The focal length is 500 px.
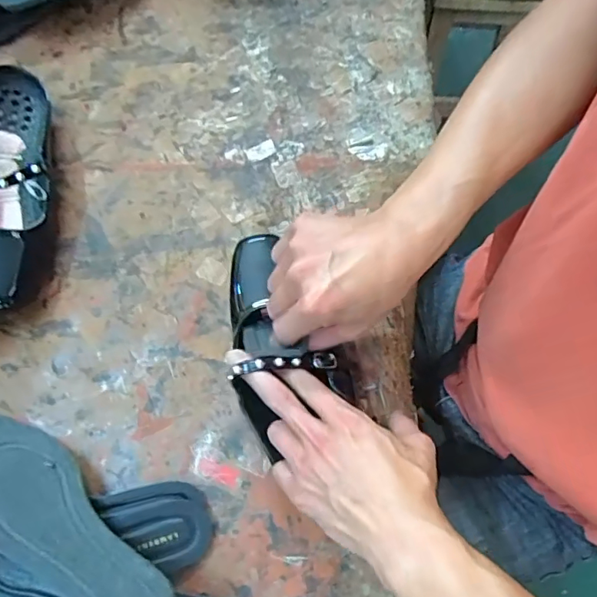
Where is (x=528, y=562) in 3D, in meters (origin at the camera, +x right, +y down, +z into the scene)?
(0.222, 0.254, 0.430)

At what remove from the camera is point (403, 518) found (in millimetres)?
284

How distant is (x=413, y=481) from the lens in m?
0.306

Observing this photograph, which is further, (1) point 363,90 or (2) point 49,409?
(1) point 363,90

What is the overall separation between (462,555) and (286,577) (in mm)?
161

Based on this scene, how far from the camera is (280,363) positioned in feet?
1.231

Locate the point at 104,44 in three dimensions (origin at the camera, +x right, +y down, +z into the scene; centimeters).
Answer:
(-19.8, -25.8, 59.4)

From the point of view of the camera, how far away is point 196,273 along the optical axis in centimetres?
47.9

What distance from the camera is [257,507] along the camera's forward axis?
15.29 inches

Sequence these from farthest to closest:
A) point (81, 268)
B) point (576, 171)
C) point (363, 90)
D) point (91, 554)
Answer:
point (363, 90), point (81, 268), point (91, 554), point (576, 171)

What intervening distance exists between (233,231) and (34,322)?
0.195 meters

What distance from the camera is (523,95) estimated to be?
34.9 centimetres

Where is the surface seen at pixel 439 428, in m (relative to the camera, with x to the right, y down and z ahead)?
(0.178, 0.165, 0.598)

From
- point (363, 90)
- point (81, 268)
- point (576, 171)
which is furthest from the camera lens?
point (363, 90)

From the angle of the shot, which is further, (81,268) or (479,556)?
(81,268)

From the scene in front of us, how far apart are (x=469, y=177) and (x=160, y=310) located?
28.5 centimetres

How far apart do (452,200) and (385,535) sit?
0.229 metres

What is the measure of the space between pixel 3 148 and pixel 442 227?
0.418 m

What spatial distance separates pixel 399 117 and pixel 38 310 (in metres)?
0.388

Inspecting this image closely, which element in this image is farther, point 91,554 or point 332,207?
point 332,207

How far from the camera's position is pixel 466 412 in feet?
1.621

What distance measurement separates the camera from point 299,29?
1.929ft

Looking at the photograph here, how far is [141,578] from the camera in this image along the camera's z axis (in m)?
0.326
